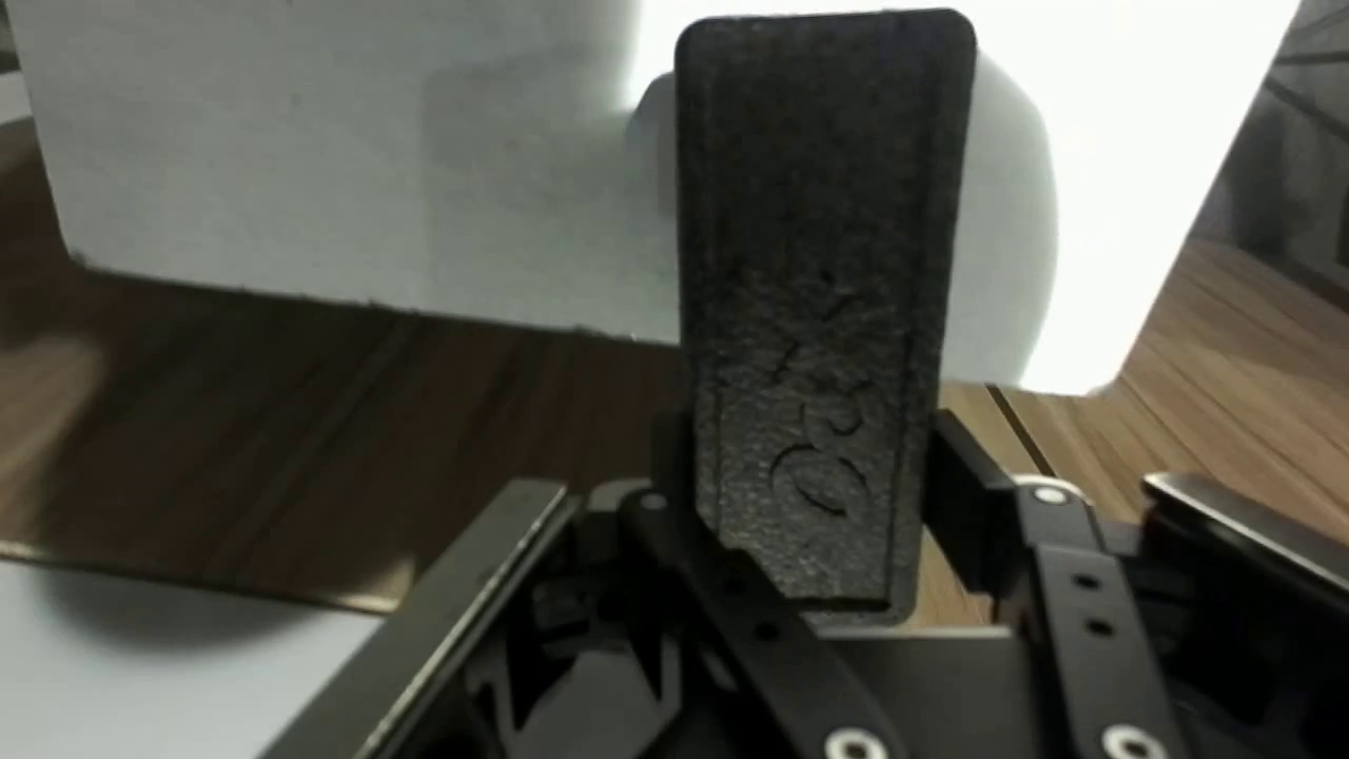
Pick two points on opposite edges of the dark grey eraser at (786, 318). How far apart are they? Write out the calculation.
Actual size ~ 4.9 cm
Opposite edges: (679, 320), (944, 317)
Apparent size = sqrt((944 - 679)**2 + (320 - 317)**2) = 265 px
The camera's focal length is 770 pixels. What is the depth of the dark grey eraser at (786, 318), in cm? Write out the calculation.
Depth = focal length * actual size / apparent size = 770 * 4.9 / 265 = 14.2 cm
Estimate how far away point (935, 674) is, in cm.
9.0
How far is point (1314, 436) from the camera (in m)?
0.612
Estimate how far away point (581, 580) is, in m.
0.115
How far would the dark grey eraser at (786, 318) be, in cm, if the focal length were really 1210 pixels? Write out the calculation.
Depth = focal length * actual size / apparent size = 1210 * 4.9 / 265 = 22.4 cm
